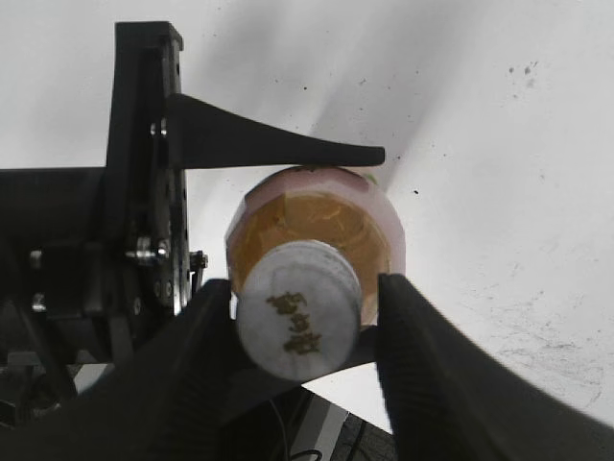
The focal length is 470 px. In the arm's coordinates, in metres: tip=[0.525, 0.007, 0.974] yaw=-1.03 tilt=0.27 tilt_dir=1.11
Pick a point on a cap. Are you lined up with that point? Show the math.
Cap: pixel (298, 324)
Spot straight below the gripper: (305, 311)
Gap right in the image ≈ 0.000 m
Gap up in the image ≈ 0.002 m
Image right, in the arm's axes = (cos(yaw), sin(yaw)) = (cos(-1.03), sin(-1.03)) = (0.515, -0.857)
Image up, in the arm's axes = (-sin(yaw), cos(yaw)) = (0.857, 0.515)
Move = gap right · image right + gap up · image up = 0.000 · (0.515, -0.857) + 0.002 · (0.857, 0.515) = (0.002, 0.001) m
Goal = tip + move = (0.525, 0.007) + (0.002, 0.001) = (0.527, 0.008) m
Length of the move = √(0.002² + 0.001²) = 0.002 m
Lined up (within 0.02 m)? 0.002 < 0.02, so yes
